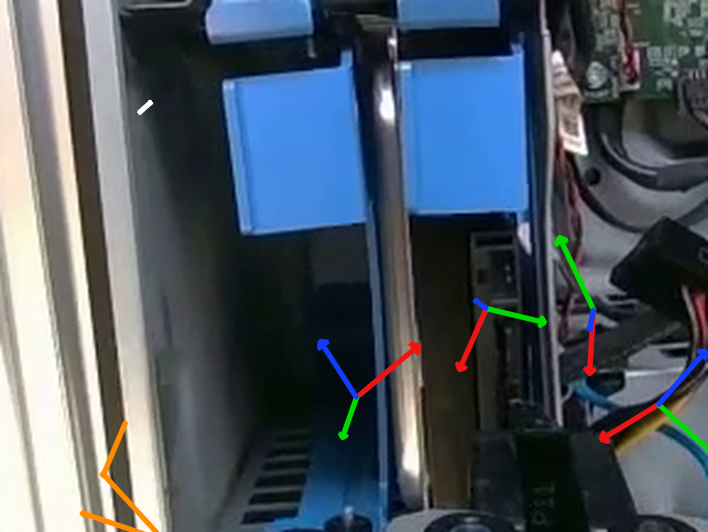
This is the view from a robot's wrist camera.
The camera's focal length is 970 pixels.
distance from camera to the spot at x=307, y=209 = 16 centimetres
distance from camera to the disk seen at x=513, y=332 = 17 centimetres
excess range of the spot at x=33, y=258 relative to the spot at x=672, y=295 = 17 centimetres
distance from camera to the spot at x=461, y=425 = 18 centimetres
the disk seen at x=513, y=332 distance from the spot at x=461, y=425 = 2 centimetres
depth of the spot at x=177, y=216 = 18 centimetres
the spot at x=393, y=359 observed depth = 18 centimetres
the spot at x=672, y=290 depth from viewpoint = 17 centimetres
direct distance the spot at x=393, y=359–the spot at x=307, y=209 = 3 centimetres
